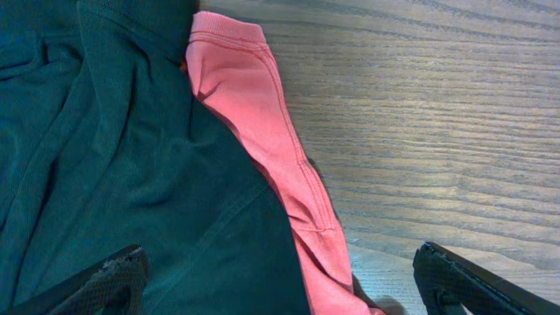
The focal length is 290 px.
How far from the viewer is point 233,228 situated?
22.3 centimetres

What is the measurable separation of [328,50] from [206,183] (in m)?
0.146

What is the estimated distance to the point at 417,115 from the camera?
23.6 centimetres

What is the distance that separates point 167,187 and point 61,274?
0.355 feet

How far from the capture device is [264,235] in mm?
223

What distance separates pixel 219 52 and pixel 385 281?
0.232 metres

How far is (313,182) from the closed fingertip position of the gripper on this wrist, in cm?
13.5

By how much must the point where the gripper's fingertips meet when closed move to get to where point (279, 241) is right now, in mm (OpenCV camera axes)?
(-1, 32, 128)

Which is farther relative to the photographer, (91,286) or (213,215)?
(213,215)

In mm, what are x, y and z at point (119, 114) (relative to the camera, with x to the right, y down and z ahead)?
(-124, -33, 215)

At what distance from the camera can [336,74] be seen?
0.235m

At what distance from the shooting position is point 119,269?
0.258 feet

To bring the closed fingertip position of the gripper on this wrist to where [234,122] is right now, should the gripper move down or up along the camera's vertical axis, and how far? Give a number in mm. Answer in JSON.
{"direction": "up", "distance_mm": 62}

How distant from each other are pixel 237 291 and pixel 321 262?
0.071 metres

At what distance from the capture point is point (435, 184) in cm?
23.8

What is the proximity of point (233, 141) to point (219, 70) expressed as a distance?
0.187 feet

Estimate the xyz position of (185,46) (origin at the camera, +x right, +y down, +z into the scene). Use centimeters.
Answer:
(-7.5, -8.6, 21.9)

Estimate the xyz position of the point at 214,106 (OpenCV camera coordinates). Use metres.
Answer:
(-0.053, -0.041, 0.224)

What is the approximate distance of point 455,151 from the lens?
237 mm

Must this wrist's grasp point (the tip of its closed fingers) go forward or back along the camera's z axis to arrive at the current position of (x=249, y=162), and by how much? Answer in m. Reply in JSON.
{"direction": "forward", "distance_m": 0.127}

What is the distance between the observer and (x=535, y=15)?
0.769ft

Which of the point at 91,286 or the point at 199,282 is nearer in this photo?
the point at 91,286

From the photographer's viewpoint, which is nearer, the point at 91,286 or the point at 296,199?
the point at 91,286

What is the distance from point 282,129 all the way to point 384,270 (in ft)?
0.483

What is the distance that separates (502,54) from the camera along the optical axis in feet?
0.772
